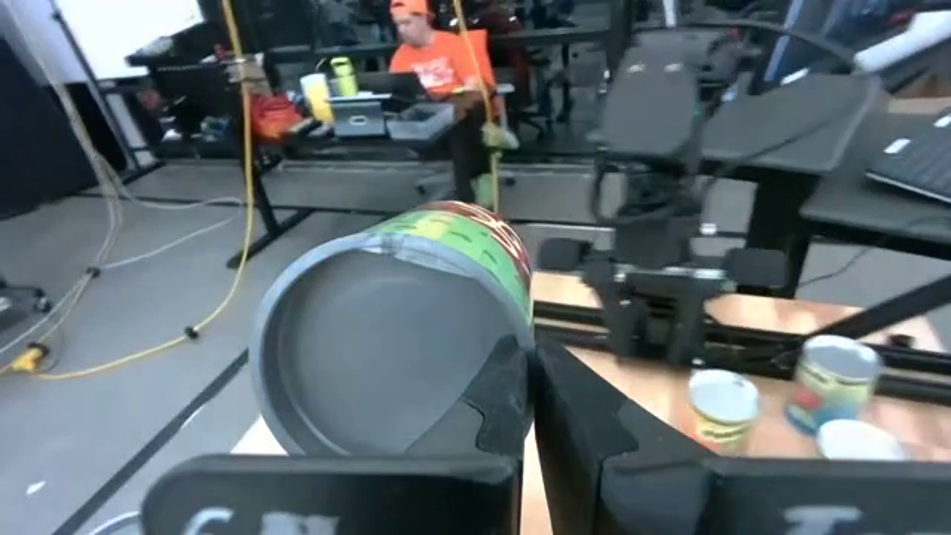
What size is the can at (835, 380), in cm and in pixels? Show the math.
Physical span ≈ 10.1 cm
Opposite edges: (820, 426), (849, 339)
Span in pixels = √((849 - 820)² + (426 - 339)²) = 92 px
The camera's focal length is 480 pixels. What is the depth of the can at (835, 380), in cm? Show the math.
Distance = focal length · physical span / span in pixels = 480 · 10.1 / 92 = 52.7 cm
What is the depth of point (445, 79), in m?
2.29
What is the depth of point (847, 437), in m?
0.43
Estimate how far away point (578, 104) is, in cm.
438.5
